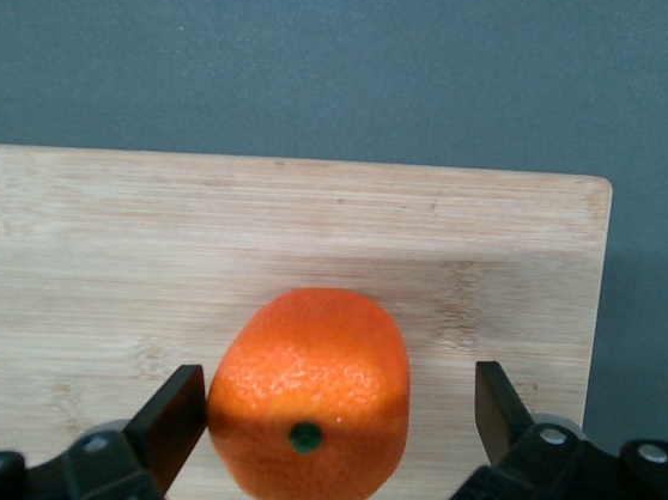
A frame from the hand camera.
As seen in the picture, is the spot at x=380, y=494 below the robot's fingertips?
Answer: yes
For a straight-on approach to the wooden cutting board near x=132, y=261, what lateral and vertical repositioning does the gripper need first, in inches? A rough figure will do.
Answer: 3 in left and 2 in up
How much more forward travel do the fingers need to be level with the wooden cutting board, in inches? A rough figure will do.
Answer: about 1 in
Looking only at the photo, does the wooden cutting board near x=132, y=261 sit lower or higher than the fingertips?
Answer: higher
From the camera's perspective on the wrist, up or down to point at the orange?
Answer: up
